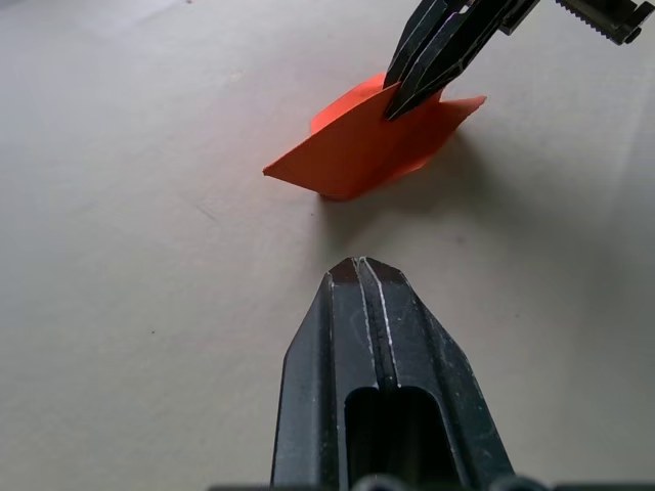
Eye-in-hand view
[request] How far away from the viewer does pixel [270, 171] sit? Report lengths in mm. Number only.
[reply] 162
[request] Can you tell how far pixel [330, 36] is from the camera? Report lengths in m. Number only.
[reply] 0.268
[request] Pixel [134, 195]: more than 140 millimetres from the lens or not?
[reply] yes
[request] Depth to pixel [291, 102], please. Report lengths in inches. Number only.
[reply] 9.1
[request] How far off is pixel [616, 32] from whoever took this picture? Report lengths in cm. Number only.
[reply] 16.6
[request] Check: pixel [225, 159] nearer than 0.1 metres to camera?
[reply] no
